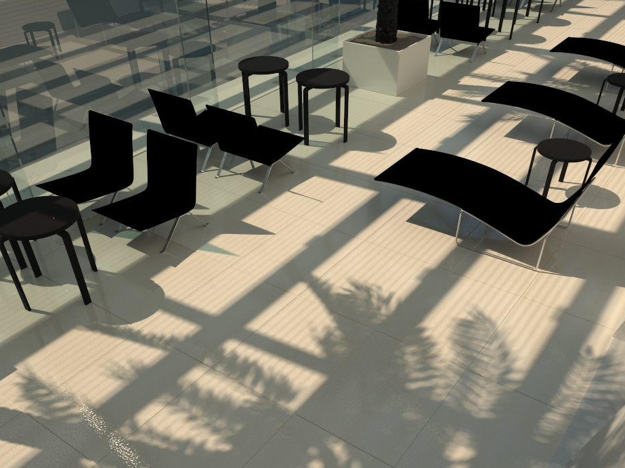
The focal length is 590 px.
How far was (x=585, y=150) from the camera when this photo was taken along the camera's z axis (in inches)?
260

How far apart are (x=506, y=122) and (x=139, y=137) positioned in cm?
498

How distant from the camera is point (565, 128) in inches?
333

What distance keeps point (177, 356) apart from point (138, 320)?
24.8 inches

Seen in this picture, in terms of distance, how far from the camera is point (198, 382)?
4388 mm

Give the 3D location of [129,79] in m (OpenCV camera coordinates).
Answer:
(-2.20, -1.83, 7.51)

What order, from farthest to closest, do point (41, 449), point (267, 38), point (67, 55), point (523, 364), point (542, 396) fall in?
1. point (267, 38)
2. point (67, 55)
3. point (523, 364)
4. point (542, 396)
5. point (41, 449)

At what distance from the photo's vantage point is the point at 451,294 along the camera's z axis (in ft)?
17.4

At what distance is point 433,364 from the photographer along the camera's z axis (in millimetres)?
4529

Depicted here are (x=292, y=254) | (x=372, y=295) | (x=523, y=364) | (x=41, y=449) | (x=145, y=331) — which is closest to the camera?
(x=41, y=449)

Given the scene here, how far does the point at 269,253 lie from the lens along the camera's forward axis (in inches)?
232

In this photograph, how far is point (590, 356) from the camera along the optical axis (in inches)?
181

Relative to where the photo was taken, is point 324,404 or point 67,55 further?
point 67,55

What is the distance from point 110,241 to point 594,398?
470cm

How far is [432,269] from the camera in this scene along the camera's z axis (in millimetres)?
5639

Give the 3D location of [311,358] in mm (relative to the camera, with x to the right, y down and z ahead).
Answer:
(-5, 984, 4603)

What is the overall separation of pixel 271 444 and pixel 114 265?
2.74 metres

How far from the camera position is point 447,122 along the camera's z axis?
8.68 meters

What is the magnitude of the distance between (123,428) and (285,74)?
5.58 meters

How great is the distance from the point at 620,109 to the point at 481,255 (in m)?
4.63

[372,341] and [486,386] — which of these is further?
[372,341]

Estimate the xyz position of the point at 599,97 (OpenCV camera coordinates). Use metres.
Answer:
(4.02, -1.88, 8.78)

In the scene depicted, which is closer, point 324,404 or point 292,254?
point 324,404
